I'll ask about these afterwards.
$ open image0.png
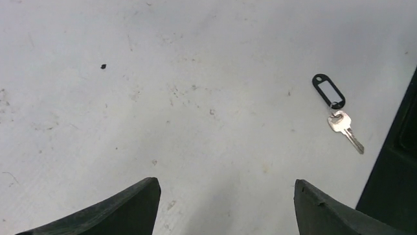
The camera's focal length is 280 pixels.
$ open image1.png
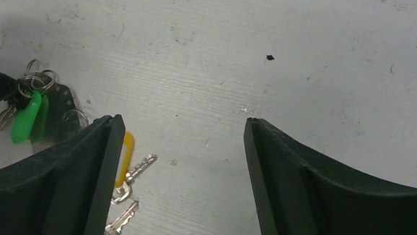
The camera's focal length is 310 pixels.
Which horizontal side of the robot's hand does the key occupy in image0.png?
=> right
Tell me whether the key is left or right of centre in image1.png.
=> left
